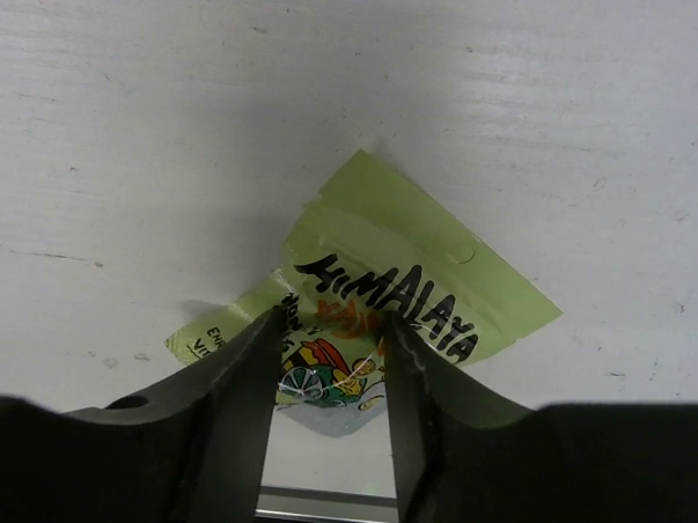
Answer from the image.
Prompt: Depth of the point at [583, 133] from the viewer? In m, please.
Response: 0.104 m

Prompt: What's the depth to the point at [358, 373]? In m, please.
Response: 0.148 m

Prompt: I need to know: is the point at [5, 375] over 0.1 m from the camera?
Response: Yes

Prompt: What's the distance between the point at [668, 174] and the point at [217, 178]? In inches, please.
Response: 4.4 in

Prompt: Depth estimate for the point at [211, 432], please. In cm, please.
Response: 6.7 cm

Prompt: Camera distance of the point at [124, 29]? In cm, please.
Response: 9.6 cm

